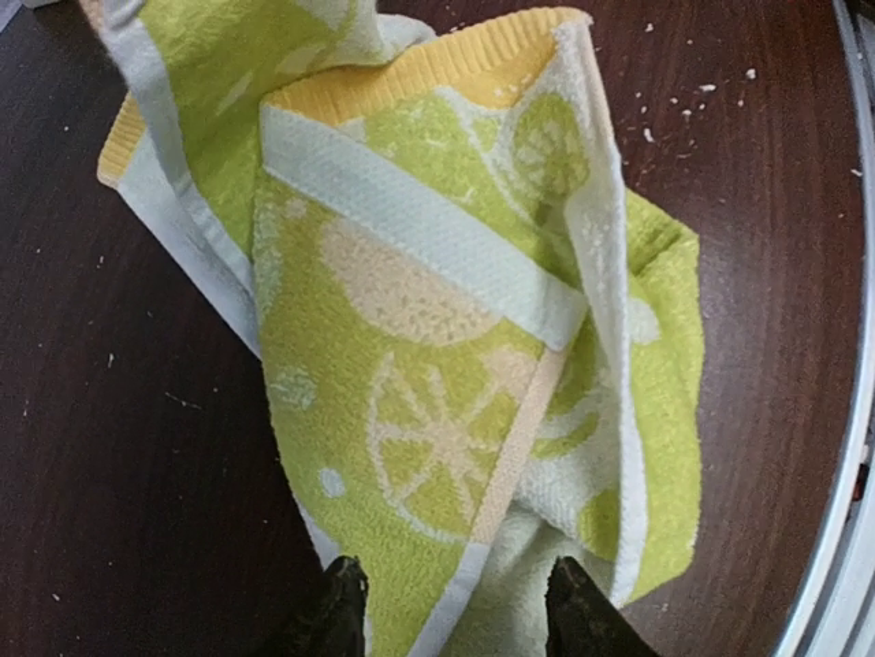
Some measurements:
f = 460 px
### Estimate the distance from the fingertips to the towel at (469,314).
0.065 meters.

